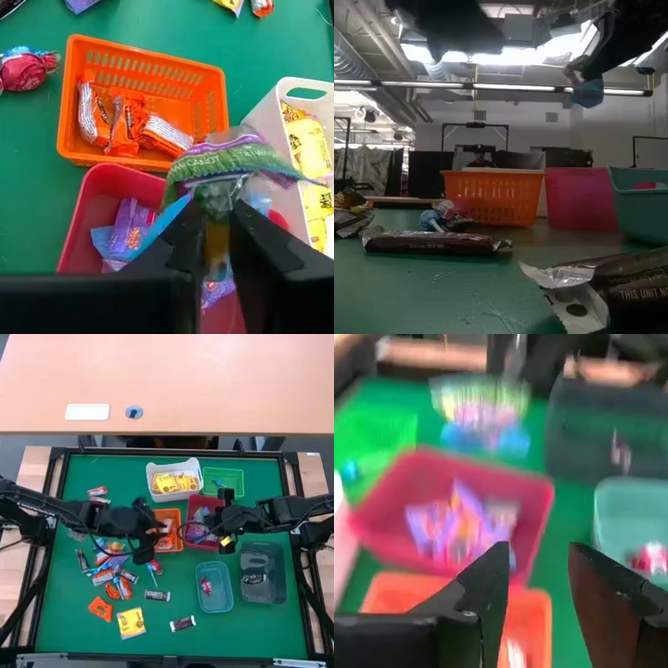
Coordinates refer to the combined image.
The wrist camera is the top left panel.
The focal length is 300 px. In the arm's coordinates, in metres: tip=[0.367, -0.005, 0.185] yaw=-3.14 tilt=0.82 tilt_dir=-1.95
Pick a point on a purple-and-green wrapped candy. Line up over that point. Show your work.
Purple-and-green wrapped candy: at (234, 162)
Spot straight below the gripper: (118, 259)
Offset right in the picture ~ 0.002 m
Offset up in the picture ~ 0.017 m
Picture right, in the arm's axes = (cos(yaw), sin(yaw)) = (cos(-3.14), sin(-3.14)) = (-1.000, -0.002)
Picture up, in the arm's axes = (-sin(yaw), cos(yaw)) = (0.002, -1.000)
Move = offset right * picture right + offset up * picture up = 0.002 * (-1.000, -0.002) + 0.017 * (0.002, -1.000) = (-0.002, -0.017) m
Target = tip + move = (0.367, -0.005) + (-0.002, -0.017) = (0.365, -0.022) m
Distance to move = sqrt((-0.002)**2 + (-0.017)**2) = 0.017 m
Lined up already (within 0.02 m)? 0.017 < 0.02, so yes
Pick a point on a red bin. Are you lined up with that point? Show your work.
Red bin: at (95, 201)
Spot straight below the gripper: (118, 259)
Offset right in the picture ~ -0.026 m
Offset up in the picture ~ 0.050 m
Picture right, in the arm's axes = (cos(yaw), sin(yaw)) = (cos(-3.14), sin(-3.14)) = (-1.000, -0.002)
Picture up, in the arm's axes = (-sin(yaw), cos(yaw)) = (0.002, -1.000)
Move = offset right * picture right + offset up * picture up = -0.026 * (-1.000, -0.002) + 0.050 * (0.002, -1.000) = (0.026, -0.050) m
Target = tip + move = (0.367, -0.005) + (0.026, -0.050) = (0.393, -0.055) m
Distance to move = sqrt(0.026**2 + (-0.050)**2) = 0.056 m
Lined up (within 0.02 m)? 0.056 >= 0.02, so no
